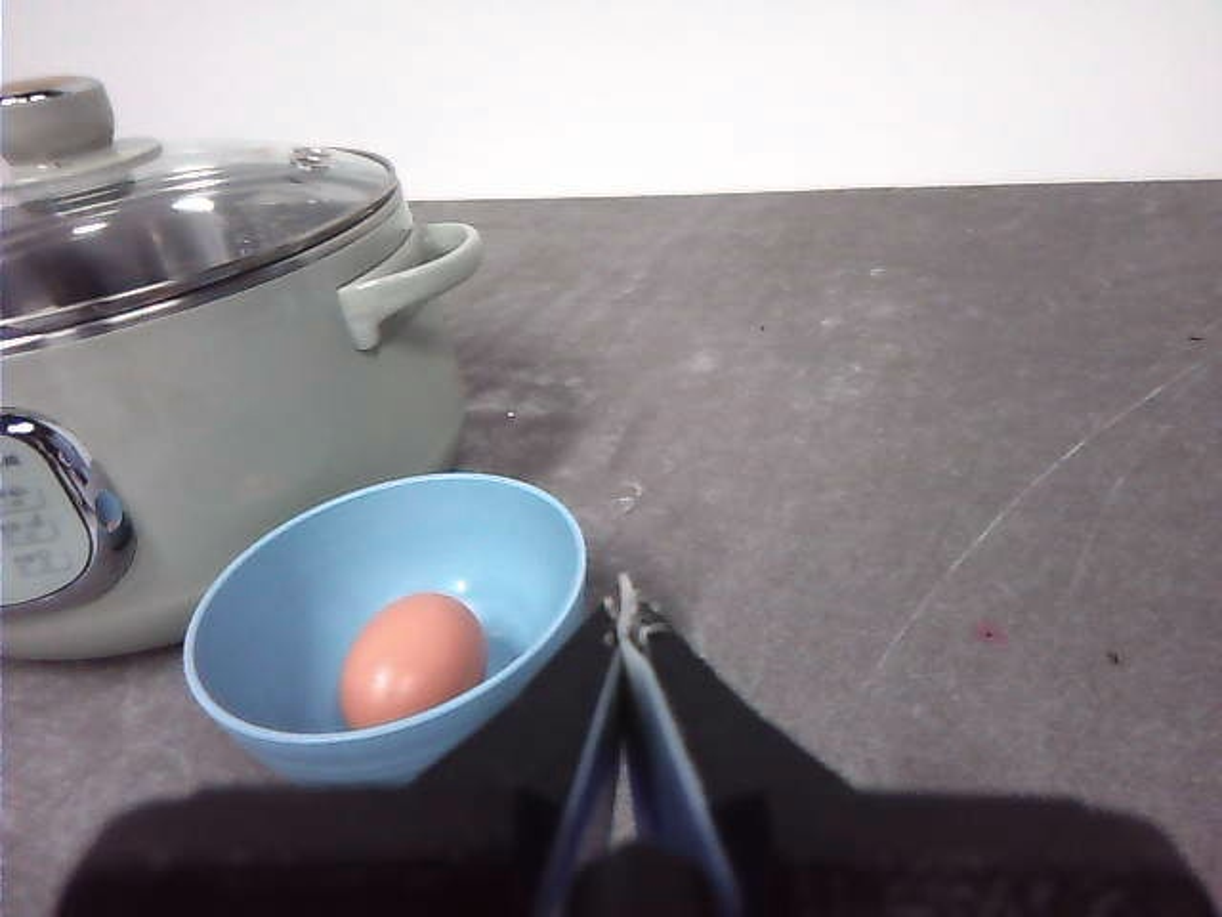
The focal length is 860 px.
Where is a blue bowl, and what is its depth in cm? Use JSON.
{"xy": [291, 608], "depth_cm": 29.1}
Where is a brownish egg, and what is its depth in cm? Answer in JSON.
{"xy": [413, 656], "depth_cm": 26.2}
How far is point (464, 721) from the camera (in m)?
0.224
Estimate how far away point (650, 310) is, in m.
0.567
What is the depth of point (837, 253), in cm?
60.8
